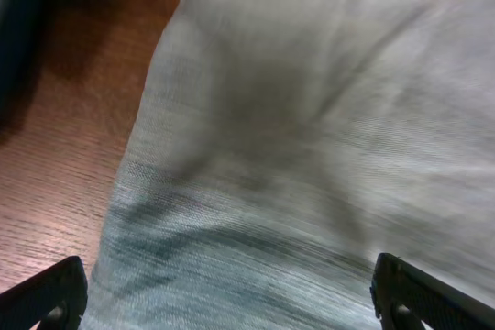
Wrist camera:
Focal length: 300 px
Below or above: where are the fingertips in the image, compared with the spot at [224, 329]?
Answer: above
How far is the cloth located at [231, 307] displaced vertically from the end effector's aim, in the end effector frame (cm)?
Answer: 1.7 down
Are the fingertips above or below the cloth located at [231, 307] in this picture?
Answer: above
